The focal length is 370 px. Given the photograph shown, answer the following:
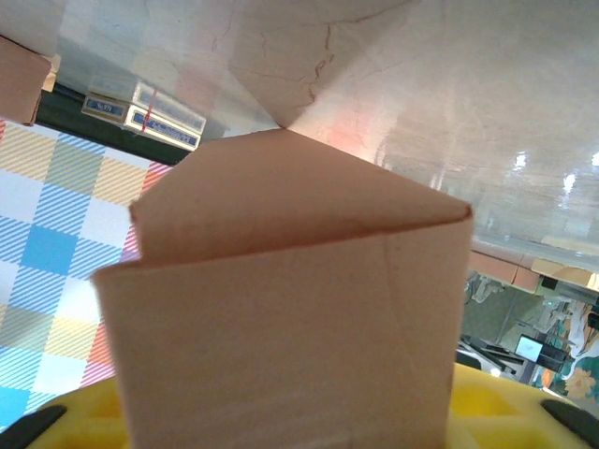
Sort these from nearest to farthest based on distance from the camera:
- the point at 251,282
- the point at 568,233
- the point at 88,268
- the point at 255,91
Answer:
the point at 251,282 → the point at 255,91 → the point at 568,233 → the point at 88,268

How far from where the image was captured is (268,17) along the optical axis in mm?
70

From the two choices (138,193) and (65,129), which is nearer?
(65,129)

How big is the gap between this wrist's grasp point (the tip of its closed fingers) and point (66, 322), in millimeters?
851

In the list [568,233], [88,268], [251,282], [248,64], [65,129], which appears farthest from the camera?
[88,268]

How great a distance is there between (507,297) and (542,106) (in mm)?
3715

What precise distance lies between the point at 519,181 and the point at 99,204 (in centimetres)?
79.2

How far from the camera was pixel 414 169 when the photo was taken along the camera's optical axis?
17.1 centimetres

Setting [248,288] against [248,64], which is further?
[248,64]

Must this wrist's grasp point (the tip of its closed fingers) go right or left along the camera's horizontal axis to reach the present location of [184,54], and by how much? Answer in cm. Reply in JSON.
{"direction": "left", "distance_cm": 3.6}

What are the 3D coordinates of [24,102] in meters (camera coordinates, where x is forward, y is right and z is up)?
(0.210, -0.156, 0.071)

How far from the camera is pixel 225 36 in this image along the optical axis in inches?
3.44

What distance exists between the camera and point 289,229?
50 mm

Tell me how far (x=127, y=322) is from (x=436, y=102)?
0.249ft

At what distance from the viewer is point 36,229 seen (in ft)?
2.40

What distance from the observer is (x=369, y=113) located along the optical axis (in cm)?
10.9

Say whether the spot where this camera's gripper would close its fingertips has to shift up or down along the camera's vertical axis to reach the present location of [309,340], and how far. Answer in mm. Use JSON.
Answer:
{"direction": "up", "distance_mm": 19}

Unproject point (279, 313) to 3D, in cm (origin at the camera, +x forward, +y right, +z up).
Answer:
(4.9, -0.2, -1.2)

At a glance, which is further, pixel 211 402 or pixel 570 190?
pixel 570 190

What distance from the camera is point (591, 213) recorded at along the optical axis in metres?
0.14

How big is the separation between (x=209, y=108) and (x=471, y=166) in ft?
0.44

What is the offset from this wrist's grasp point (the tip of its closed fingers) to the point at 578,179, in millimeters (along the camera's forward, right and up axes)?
(8, 77, 48)

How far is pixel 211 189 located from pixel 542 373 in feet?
12.83

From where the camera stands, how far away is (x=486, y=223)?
283 millimetres

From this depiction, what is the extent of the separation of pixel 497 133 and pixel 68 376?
95.2 centimetres

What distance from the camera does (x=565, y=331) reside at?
2.96 m

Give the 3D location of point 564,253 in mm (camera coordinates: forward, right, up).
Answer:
(286, 212, -22)
